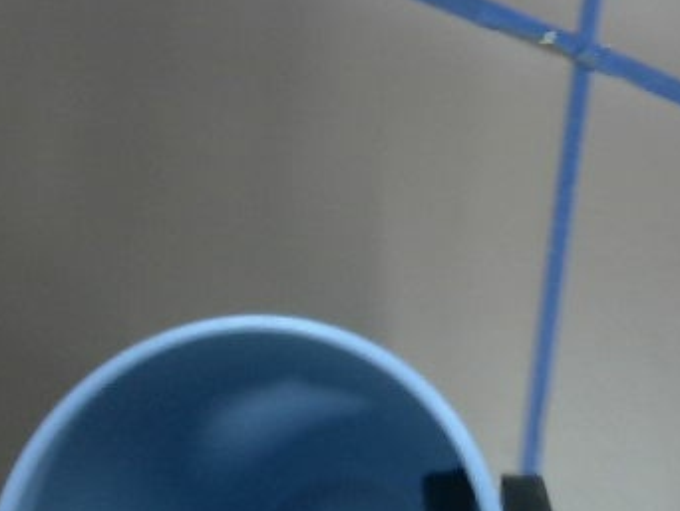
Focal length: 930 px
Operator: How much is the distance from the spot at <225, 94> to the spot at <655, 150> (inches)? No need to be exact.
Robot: About 7in
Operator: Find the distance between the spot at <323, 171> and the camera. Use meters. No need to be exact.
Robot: About 0.28m
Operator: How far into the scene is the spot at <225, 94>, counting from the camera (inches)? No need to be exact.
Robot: About 10in
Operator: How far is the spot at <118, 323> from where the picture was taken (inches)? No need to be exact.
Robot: About 10in
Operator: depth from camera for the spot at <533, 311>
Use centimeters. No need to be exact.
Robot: About 33cm
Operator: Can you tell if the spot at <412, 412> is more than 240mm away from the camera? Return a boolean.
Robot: False
